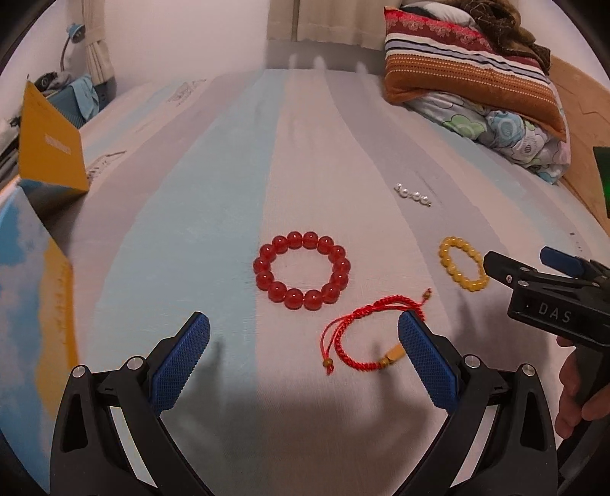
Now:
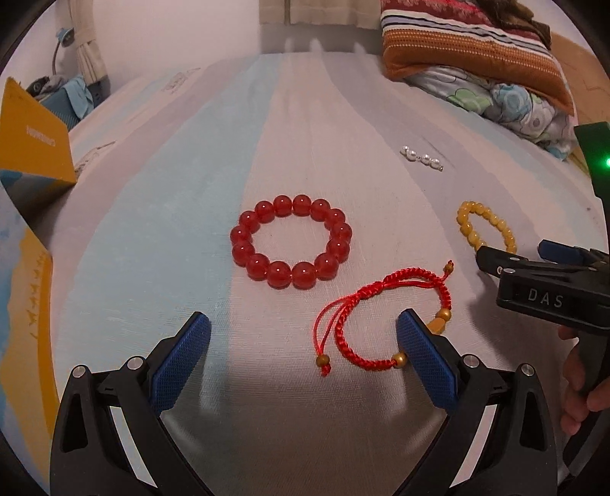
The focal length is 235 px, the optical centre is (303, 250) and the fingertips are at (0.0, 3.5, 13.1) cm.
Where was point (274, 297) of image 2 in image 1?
[290, 316]
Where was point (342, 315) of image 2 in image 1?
[340, 329]
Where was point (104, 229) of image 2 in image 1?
[128, 246]
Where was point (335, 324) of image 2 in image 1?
[335, 335]
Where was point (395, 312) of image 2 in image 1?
[382, 328]
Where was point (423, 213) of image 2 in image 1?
[409, 248]
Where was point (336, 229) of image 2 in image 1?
[338, 263]
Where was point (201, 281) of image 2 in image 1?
[230, 302]
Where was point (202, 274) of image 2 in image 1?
[230, 295]
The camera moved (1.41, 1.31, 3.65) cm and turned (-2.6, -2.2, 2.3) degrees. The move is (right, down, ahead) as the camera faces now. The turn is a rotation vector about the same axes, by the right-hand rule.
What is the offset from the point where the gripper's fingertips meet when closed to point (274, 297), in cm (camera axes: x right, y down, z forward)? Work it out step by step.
Match in image 1: (290, 316)
Lens distortion: small
Without the rotation = (290, 316) rotated by (2.6, 2.2, -2.3) degrees = (302, 305)
Disparity in x = 302 - 274 = 28 px
Pixels from centre = 302 - 303 = -1 px
Depth = (focal length * move right - pixels from centre * move ahead) / disparity = (235 * 1.41 - (-1) * 3.65) / 28 = (331.35 - (-3.65)) / 28 = 335 / 28 = 12.0 cm
Right of the camera = (x - centre x) * depth / focal length = (274 - 303) * 12.0 / 235 = -1.5 cm
Down from the camera = (y - centre y) * depth / focal length = (297 - 250) * 12.0 / 235 = 2.4 cm
Offset = (right, down, depth) - fingertips = (-1.5, 2.4, 12.0) - (0.0, 3.5, 13.1) = (-1.5, -1.1, -1.1) cm
Would closing now pinch that exact spot? maybe
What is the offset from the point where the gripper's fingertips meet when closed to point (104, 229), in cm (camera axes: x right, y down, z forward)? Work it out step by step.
Match in image 1: (128, 246)
Lens distortion: too large to triangulate
Depth: about 15.7 cm
Right of the camera: about -18.2 cm
Down from the camera: about -2.0 cm
Offset = (right, down, depth) - fingertips = (-18.2, -2.0, 15.7) - (0.0, 3.5, 13.1) = (-18.2, -5.5, 2.6) cm
Would closing now pinch that exact spot? no
